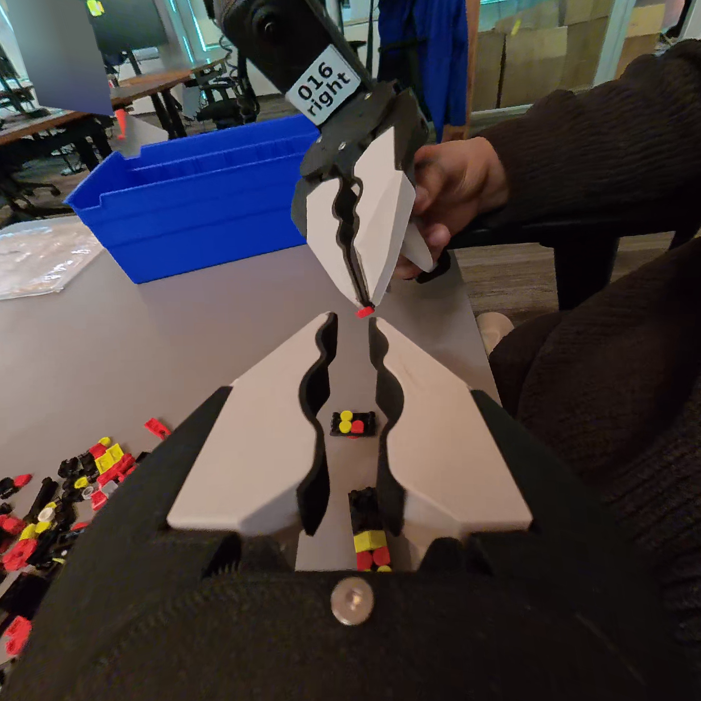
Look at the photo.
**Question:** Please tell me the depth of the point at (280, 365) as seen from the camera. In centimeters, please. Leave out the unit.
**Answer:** 10

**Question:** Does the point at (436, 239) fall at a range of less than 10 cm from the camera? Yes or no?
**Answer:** no

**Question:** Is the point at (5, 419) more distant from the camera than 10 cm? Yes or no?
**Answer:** yes

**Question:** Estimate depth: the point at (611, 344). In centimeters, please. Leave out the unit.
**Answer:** 19

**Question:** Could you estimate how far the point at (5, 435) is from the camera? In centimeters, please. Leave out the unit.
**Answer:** 28

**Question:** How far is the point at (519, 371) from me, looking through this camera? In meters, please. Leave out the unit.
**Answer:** 0.25

